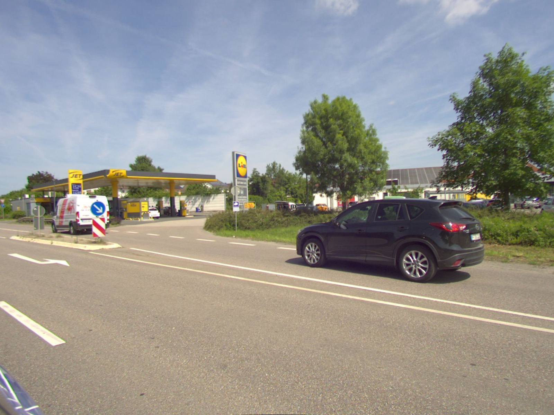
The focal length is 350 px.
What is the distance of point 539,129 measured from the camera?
1728 centimetres

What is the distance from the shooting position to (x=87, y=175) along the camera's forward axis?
43.3 metres

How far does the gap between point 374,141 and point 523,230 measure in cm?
1570

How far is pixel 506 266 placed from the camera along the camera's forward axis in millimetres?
5850

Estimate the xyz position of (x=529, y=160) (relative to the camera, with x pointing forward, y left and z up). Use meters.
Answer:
(17.93, -13.12, 2.39)

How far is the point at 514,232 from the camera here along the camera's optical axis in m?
5.96

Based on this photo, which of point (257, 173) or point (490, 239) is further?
point (257, 173)

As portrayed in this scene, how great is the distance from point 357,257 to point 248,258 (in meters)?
3.96

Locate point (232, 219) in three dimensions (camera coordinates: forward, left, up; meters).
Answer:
(22.62, 2.94, -0.79)

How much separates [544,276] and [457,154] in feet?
43.3

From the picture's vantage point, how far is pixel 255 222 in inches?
859

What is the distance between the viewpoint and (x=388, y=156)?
2045 cm

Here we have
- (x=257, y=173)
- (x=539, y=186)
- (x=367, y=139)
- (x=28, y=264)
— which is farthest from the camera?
(x=257, y=173)

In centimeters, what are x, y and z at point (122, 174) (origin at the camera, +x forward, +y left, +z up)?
(4112, 1835, 381)

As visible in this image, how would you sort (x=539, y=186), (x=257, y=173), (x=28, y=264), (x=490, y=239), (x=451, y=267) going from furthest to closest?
(x=257, y=173) → (x=539, y=186) → (x=28, y=264) → (x=451, y=267) → (x=490, y=239)

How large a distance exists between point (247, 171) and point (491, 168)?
60.2ft

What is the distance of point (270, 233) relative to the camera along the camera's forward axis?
19962mm

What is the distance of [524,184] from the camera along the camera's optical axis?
18292 millimetres

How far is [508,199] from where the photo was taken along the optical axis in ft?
63.0

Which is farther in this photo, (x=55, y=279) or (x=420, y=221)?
(x=55, y=279)

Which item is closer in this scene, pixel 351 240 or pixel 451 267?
pixel 451 267

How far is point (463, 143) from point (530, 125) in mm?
3336

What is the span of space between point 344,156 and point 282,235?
5.48 meters
